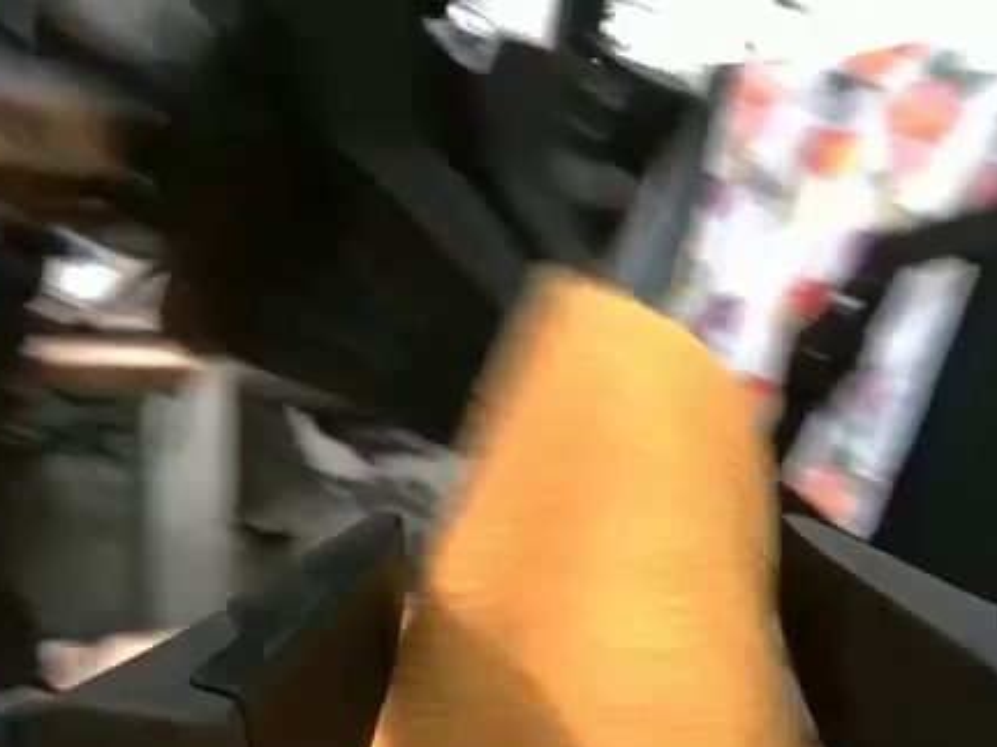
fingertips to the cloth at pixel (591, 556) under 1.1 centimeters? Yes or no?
No.

